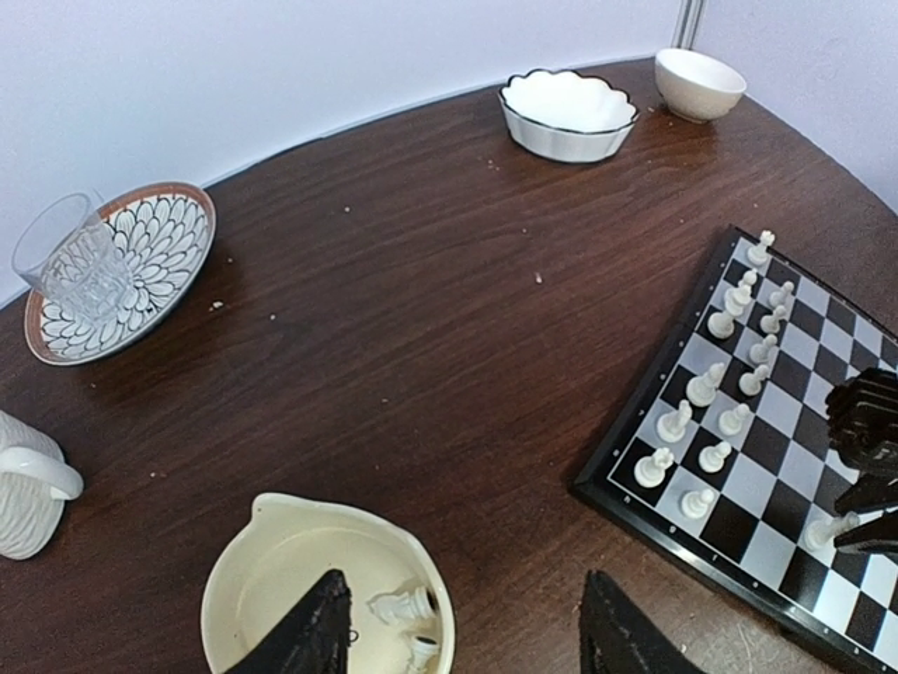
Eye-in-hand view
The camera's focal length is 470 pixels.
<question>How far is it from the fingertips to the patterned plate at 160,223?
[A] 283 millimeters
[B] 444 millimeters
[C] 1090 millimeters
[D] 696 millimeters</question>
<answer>[B]</answer>
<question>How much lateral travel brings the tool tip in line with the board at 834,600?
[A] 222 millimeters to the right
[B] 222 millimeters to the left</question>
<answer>[A]</answer>
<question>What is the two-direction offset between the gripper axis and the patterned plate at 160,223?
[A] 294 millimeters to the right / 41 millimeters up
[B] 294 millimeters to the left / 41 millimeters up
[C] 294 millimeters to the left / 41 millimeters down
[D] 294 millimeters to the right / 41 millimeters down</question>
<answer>[B]</answer>
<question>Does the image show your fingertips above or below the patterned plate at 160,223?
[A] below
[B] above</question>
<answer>[A]</answer>
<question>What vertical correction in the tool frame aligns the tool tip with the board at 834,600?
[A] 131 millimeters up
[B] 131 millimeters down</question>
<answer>[B]</answer>
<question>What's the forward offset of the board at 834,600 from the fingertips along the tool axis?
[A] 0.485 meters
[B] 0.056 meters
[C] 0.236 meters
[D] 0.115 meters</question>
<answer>[B]</answer>
